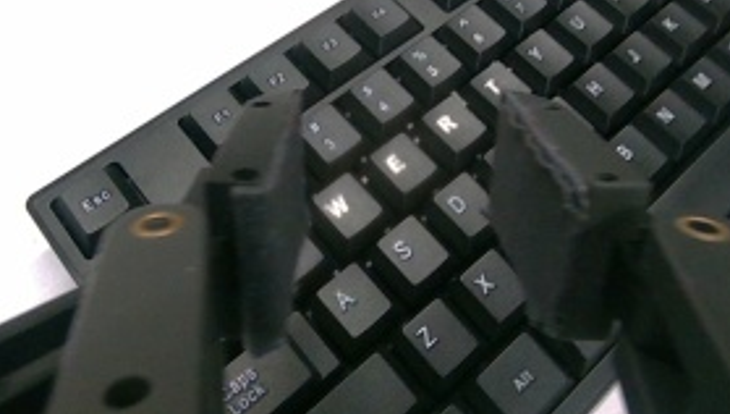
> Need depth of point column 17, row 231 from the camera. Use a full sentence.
The camera sees point column 17, row 231 at a depth of 15.5 centimetres.
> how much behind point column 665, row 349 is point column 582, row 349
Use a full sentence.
Point column 582, row 349 is more remote from the camera than point column 665, row 349 by 6.3 centimetres.
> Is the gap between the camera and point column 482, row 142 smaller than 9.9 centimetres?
No.
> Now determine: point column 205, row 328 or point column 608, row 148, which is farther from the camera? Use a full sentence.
Ranking point column 205, row 328 and point column 608, row 148 by depth, the farther comes out as point column 608, row 148.
